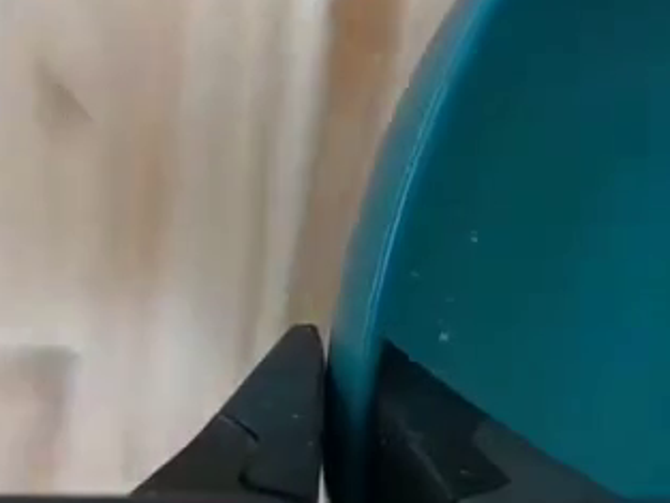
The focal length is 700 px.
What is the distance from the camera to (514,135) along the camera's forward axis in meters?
0.12

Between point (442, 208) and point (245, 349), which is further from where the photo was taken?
point (245, 349)

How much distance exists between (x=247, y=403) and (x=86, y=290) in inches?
2.86

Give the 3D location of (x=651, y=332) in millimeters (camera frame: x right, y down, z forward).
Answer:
(68, 17, 155)

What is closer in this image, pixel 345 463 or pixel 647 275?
pixel 345 463

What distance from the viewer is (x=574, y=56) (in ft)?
0.41

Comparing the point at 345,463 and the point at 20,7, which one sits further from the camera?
the point at 20,7

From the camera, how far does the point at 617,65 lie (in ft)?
0.42

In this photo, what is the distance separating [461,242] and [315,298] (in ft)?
0.15

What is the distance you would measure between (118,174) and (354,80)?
0.170 feet

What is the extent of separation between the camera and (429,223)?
0.373 ft

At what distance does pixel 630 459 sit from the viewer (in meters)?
0.16

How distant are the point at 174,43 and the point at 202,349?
2.52 inches

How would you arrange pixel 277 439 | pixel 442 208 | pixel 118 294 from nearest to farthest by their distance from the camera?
pixel 277 439
pixel 442 208
pixel 118 294

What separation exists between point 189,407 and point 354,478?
0.08 metres

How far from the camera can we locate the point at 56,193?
0.424ft

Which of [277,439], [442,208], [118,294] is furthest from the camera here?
[118,294]

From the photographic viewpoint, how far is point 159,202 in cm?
13.7

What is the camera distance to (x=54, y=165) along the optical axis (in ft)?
0.42

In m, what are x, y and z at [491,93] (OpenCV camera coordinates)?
(0.025, -0.026, 0.115)

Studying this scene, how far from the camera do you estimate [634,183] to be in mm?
141

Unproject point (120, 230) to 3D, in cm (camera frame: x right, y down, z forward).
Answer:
(-4.3, -0.4, 13.5)

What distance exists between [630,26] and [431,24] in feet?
0.13
